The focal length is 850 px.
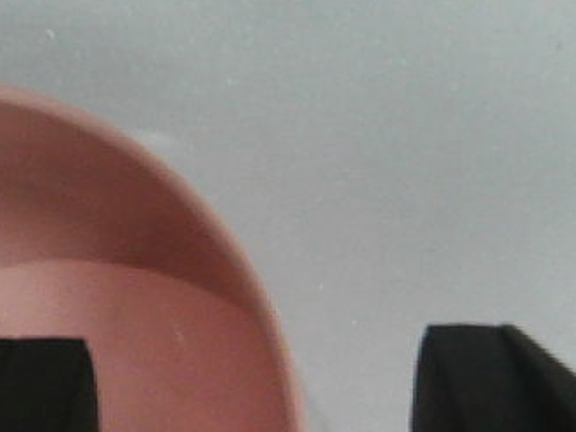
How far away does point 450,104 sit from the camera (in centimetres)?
19.8

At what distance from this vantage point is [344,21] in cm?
19.8

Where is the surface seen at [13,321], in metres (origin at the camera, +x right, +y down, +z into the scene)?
(-0.064, 0.025, 0.197)

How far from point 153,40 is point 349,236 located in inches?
2.59

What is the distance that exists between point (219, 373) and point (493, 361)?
0.301 ft

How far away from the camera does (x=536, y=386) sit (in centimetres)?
9.7

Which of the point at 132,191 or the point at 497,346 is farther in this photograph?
the point at 132,191

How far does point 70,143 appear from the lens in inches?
6.13

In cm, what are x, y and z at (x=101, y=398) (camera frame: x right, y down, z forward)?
(-4.2, 4.1, 19.3)

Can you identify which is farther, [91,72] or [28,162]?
[91,72]

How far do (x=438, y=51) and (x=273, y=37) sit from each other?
3.8cm

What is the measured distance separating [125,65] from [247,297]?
6.8 centimetres

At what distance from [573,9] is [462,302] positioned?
0.234 ft

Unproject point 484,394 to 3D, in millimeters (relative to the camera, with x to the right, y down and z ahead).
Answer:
(22, 20, 99)

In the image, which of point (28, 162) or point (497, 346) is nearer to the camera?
point (497, 346)

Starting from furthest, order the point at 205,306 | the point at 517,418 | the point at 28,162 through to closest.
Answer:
1. the point at 205,306
2. the point at 28,162
3. the point at 517,418

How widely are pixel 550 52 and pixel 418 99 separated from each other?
1.22 inches

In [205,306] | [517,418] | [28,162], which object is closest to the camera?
[517,418]

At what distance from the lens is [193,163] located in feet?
0.656

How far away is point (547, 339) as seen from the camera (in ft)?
0.654

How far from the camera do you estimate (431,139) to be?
7.81 inches

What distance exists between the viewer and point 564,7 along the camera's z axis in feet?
0.638

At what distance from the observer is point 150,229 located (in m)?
0.181
